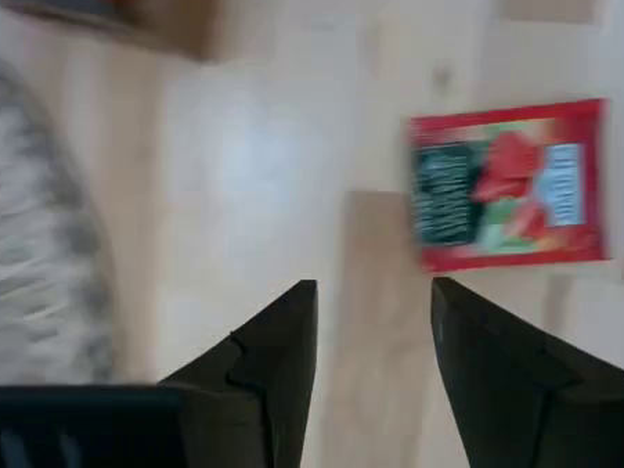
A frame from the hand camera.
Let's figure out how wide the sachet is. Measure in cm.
7.2cm

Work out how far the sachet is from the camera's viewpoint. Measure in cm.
17.7cm

